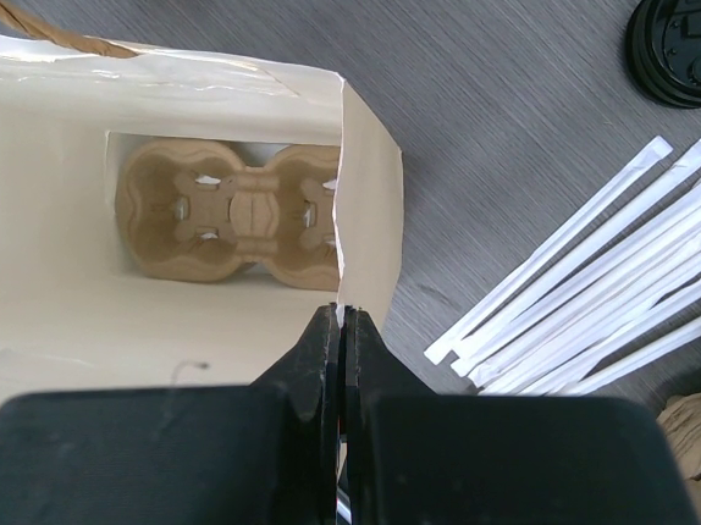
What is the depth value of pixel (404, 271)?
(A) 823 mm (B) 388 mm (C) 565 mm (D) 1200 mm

(B) 388 mm

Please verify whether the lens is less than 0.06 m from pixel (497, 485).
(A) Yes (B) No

(A) Yes

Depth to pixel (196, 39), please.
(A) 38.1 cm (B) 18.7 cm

(A) 38.1 cm

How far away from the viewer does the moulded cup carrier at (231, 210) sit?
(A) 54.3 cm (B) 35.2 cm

(B) 35.2 cm

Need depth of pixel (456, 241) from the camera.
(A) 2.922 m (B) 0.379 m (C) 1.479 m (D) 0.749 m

(B) 0.379 m

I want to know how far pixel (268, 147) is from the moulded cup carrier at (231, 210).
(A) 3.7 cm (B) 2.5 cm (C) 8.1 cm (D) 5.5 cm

(D) 5.5 cm

